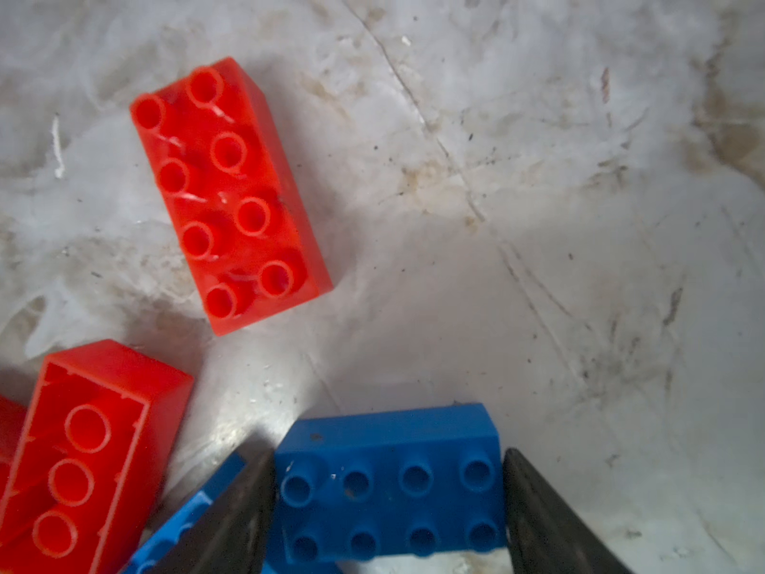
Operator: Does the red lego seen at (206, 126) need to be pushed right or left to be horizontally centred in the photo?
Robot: Right
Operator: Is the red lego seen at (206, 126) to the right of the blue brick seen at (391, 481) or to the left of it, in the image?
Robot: Left
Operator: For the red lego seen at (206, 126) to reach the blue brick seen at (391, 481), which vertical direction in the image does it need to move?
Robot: Down
